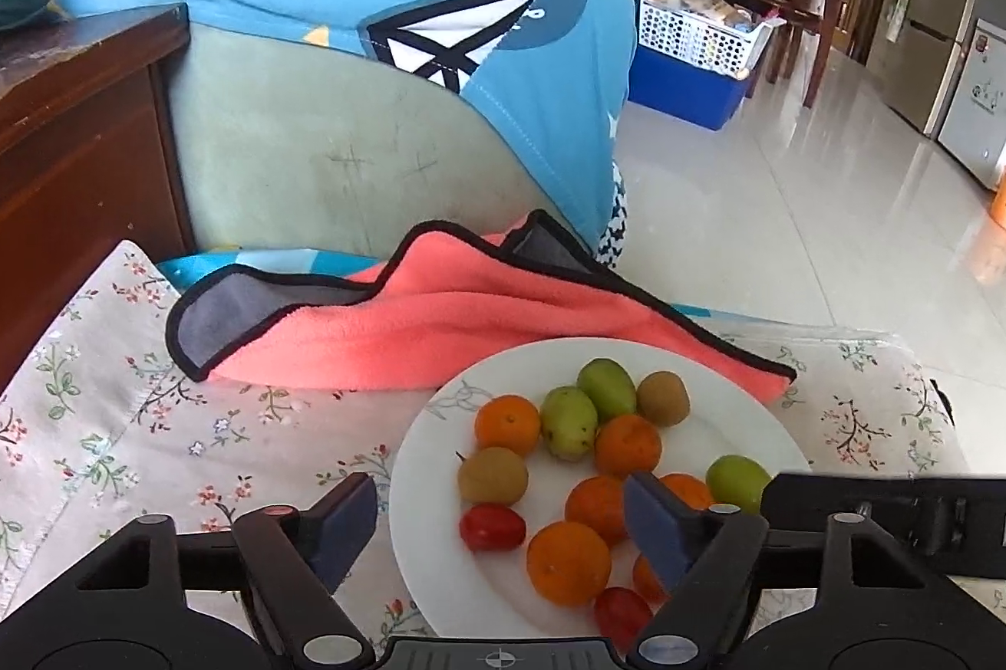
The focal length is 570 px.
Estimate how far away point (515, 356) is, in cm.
30.3
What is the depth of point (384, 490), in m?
0.254
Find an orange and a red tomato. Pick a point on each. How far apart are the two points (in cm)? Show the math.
Orange: at (567, 553), depth ≈ 20.3 cm
Red tomato: at (490, 526), depth ≈ 22.3 cm
Difference in the image plane ≈ 2.9 cm
Depth difference = 22.3 - 20.3 = 2.0 cm
Straight-line distance = √(difference in the image plane² + depth difference²) = √(2.9² + 2.0²) = 3.5 cm
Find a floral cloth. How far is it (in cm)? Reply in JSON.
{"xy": [98, 436], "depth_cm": 24.5}
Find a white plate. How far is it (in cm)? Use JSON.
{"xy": [469, 595], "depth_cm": 20.8}
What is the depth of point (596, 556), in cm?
20.4
